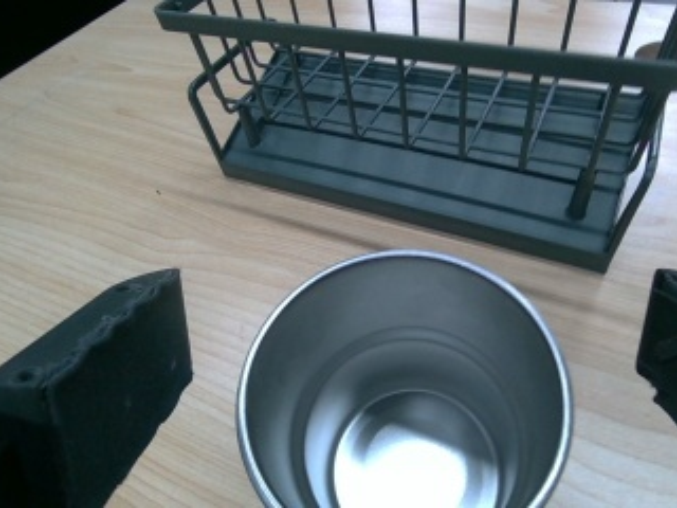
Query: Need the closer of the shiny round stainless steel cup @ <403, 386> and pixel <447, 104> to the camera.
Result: The shiny round stainless steel cup @ <403, 386>.
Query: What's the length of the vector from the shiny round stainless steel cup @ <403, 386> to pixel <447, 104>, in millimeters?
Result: 174mm.
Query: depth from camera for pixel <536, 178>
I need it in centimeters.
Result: 22.3cm.
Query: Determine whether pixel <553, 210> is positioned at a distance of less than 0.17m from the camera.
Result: No.
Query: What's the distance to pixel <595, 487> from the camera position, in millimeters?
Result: 157mm.
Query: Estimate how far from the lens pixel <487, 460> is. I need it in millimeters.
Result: 154mm.
